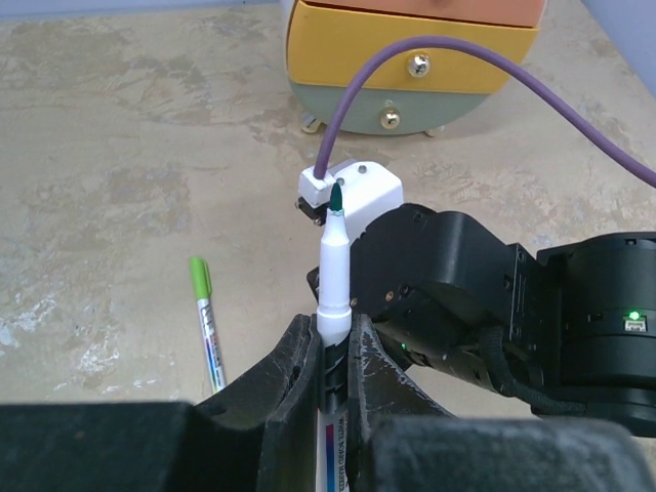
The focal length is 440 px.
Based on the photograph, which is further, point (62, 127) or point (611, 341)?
point (62, 127)

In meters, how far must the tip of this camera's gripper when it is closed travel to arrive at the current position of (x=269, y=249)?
0.300

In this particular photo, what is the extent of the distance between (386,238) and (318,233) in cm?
26.0

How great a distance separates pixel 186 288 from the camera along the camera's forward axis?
1.352 ft

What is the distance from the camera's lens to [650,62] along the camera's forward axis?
0.680 metres

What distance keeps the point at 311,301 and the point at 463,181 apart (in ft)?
0.788

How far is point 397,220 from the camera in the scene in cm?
20.0

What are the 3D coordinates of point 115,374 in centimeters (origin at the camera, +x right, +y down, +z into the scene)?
(-17.4, 10.6, 37.3)

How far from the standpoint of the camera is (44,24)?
0.511 meters

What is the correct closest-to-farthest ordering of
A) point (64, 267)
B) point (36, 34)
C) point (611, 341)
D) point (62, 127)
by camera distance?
1. point (611, 341)
2. point (64, 267)
3. point (62, 127)
4. point (36, 34)

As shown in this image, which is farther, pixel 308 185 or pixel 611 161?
pixel 611 161

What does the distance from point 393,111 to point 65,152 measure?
0.328 m

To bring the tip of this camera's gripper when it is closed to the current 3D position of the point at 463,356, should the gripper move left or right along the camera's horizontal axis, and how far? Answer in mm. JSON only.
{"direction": "right", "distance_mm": 63}

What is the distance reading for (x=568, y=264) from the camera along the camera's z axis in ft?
0.663

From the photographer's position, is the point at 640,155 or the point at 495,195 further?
the point at 640,155

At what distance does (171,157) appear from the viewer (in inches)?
18.38

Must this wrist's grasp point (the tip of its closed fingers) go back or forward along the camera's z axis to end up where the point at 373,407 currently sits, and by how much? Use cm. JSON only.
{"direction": "back", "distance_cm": 7.3}

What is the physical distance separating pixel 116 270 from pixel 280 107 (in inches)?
9.92

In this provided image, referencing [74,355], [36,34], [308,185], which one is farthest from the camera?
[36,34]

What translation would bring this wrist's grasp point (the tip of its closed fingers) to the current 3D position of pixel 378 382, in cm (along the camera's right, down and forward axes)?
(0.6, 0.2, -6.0)

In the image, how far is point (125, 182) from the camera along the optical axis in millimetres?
445

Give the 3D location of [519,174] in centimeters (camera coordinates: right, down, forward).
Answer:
(24.1, -9.0, 54.0)

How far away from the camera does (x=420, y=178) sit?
20.09 inches

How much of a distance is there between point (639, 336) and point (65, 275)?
0.423 m

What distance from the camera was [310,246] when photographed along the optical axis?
450 millimetres

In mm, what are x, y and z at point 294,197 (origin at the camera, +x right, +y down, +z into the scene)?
(-34, -51, 471)

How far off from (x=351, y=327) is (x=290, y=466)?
0.062 m
